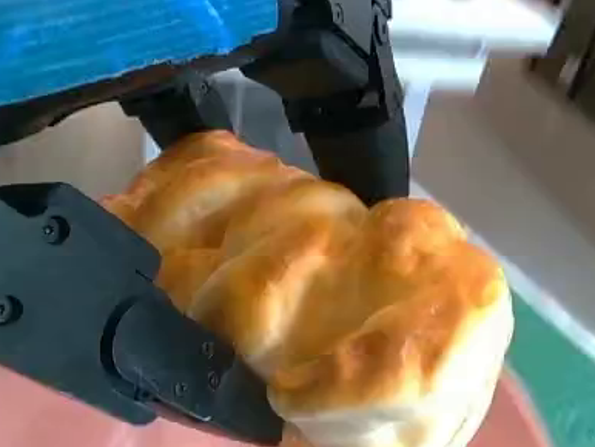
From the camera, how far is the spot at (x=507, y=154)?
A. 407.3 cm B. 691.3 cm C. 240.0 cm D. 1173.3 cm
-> C. 240.0 cm
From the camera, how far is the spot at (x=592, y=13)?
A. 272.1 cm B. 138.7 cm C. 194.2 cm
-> A. 272.1 cm
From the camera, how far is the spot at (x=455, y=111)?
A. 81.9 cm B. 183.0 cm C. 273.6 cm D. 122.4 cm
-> C. 273.6 cm
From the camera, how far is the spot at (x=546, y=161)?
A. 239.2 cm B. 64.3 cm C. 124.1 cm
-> A. 239.2 cm
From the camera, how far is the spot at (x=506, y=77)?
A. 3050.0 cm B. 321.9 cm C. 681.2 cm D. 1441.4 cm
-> B. 321.9 cm
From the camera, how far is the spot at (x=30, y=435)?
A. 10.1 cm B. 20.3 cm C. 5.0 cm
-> B. 20.3 cm
